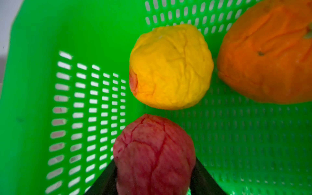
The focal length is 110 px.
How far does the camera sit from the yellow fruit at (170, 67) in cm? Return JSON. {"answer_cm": 6.8}
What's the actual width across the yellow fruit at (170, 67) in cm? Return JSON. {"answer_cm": 6.1}
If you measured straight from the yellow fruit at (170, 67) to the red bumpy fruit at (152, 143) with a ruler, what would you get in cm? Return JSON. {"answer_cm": 4.7}
